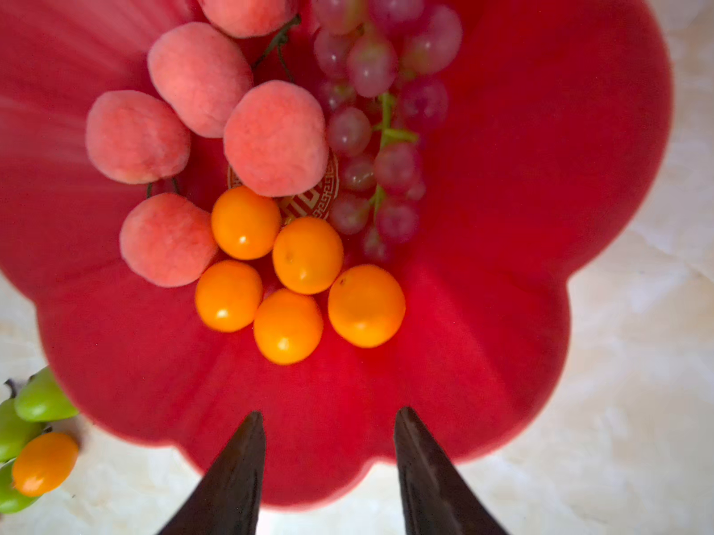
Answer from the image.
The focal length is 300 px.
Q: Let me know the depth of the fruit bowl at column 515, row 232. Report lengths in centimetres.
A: 10.7 centimetres.
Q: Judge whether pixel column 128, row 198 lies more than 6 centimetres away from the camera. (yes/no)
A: Yes.
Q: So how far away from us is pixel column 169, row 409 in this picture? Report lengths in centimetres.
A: 13.4 centimetres.
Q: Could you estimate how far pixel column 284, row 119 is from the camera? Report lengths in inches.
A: 4.1 inches.
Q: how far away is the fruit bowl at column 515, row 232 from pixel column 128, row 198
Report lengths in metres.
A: 0.181 metres.
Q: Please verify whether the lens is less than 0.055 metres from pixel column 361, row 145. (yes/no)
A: No.
